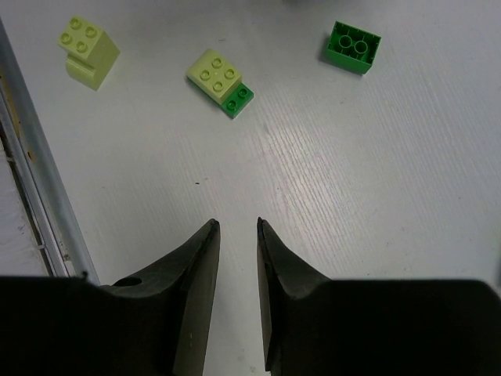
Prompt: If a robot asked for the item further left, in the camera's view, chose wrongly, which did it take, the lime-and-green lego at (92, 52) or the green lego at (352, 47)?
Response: the green lego

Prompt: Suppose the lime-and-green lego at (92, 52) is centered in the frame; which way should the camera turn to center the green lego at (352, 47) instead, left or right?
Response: right

